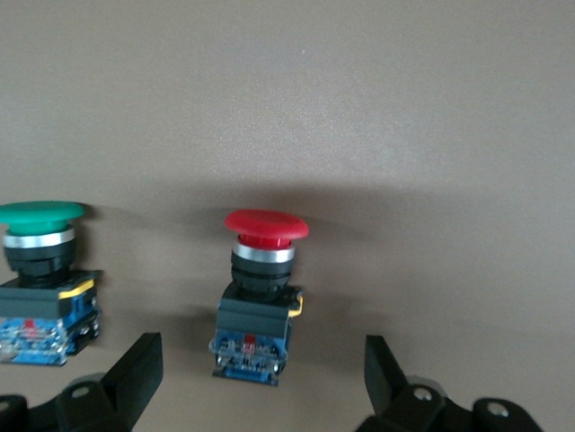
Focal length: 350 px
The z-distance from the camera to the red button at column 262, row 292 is 0.162 metres.
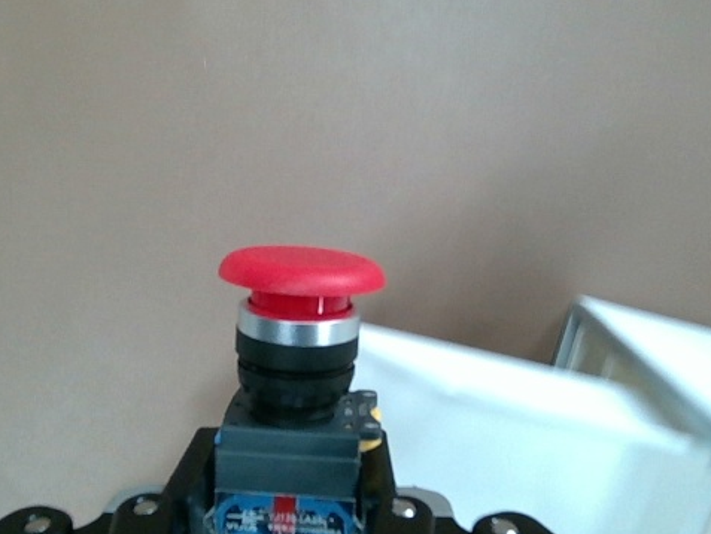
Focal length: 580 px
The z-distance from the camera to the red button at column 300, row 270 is 0.131 metres.
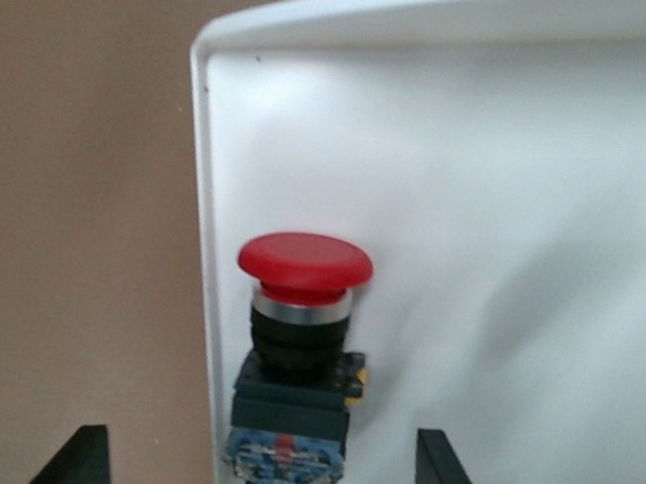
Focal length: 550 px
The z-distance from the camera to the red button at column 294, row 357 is 0.212 metres.
